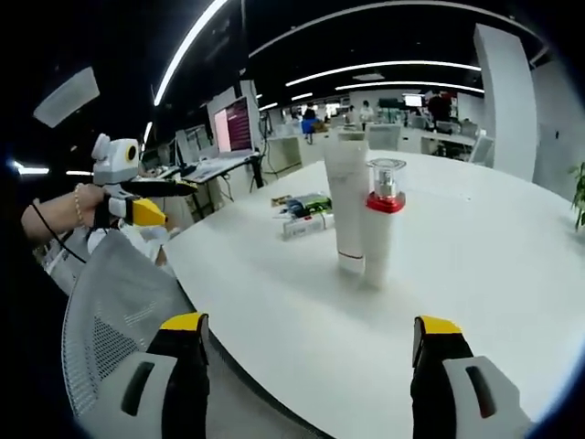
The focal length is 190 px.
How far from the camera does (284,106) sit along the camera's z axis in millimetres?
4788

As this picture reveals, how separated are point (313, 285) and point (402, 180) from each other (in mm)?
504

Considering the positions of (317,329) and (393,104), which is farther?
(393,104)

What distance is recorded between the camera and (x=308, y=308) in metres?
0.243

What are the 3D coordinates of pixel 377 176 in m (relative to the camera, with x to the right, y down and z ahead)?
(0.076, -0.053, 0.182)

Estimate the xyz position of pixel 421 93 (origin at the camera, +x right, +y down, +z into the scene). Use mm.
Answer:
(3261, -3711, 3597)

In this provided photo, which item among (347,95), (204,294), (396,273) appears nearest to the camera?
(396,273)

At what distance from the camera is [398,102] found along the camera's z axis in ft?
13.646

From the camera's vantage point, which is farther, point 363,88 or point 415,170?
point 363,88

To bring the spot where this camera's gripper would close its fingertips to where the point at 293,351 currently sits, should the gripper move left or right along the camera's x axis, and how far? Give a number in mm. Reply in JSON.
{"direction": "left", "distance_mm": 23}

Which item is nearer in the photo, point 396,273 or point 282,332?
point 282,332

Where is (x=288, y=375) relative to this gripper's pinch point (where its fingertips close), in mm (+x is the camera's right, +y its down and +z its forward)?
(-28, 105, 37)

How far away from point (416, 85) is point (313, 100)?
10.251ft

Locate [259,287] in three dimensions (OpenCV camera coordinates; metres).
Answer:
(-0.071, 0.095, 0.291)

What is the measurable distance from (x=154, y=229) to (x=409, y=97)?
5.874 metres

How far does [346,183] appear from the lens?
8.50 inches

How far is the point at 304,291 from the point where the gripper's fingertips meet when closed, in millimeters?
147

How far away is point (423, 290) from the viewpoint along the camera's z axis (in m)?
0.223

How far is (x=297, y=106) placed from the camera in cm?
485.9

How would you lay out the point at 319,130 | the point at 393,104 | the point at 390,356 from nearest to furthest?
the point at 390,356 → the point at 319,130 → the point at 393,104

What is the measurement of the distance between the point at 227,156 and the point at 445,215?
0.865 m

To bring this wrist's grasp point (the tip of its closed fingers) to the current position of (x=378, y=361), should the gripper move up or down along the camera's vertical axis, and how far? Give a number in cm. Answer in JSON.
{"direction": "down", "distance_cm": 8.8}

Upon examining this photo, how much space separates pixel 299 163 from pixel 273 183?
3.557 m

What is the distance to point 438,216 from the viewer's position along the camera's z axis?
0.365m

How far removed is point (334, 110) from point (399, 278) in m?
5.996

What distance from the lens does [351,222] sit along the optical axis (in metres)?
0.238

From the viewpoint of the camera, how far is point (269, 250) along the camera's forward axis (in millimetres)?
373
